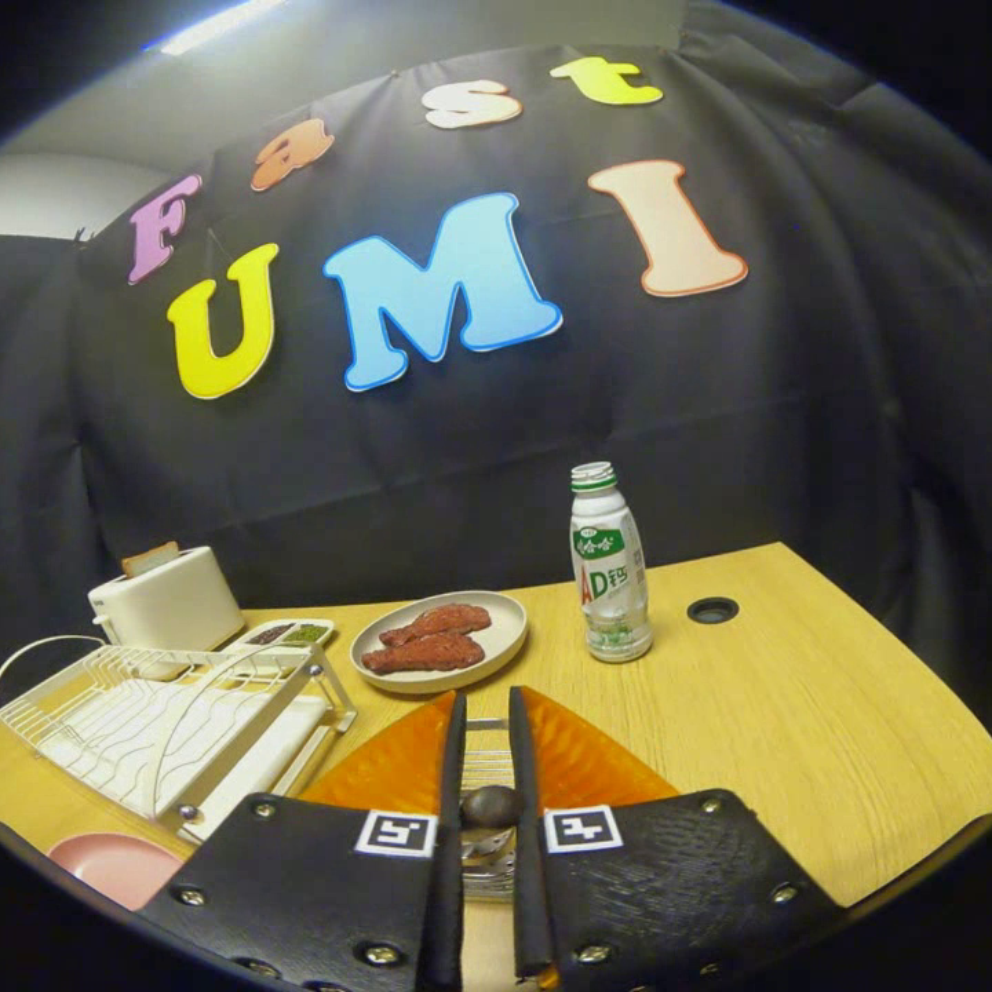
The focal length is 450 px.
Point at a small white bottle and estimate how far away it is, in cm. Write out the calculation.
Pixel: (605, 532)
Edge pixels: (573, 567), (642, 556)
Size in pixels = sqrt((642 - 573)^2 + (567 - 556)^2) = 70 px
True size ≈ 5.7 cm
Depth = focal length * true size / size in pixels = 450 * 5.7 / 70 = 36.6 cm
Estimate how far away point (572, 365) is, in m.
0.578
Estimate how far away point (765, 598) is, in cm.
39.7
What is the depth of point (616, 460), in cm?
59.5
